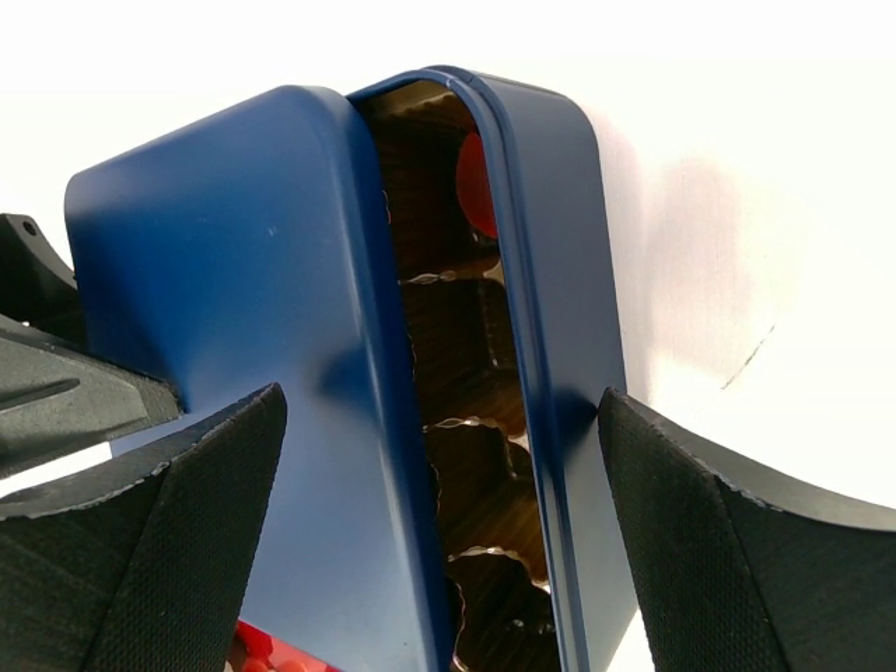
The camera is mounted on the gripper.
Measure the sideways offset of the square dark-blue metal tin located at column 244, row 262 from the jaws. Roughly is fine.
6 cm to the left
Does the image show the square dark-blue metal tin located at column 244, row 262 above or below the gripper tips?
above
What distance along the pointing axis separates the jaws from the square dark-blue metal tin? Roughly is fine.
4 cm
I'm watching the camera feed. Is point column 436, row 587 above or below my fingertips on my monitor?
below
